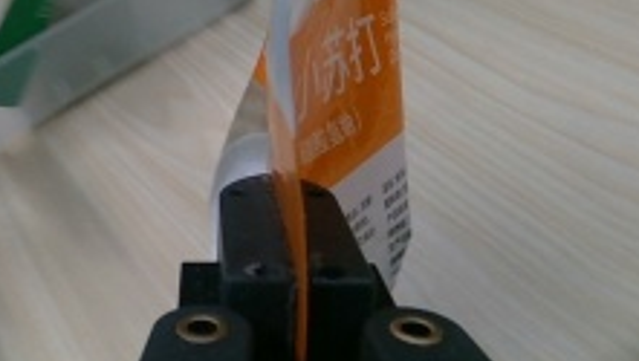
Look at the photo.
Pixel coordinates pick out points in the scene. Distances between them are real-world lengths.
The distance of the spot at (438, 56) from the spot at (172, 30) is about 142 mm.
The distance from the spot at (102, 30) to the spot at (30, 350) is 163 mm.
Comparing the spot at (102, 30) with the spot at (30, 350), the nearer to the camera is the spot at (30, 350).
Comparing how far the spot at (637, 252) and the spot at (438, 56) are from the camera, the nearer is the spot at (637, 252).
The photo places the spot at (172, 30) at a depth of 343 mm.
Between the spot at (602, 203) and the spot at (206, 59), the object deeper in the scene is the spot at (206, 59).
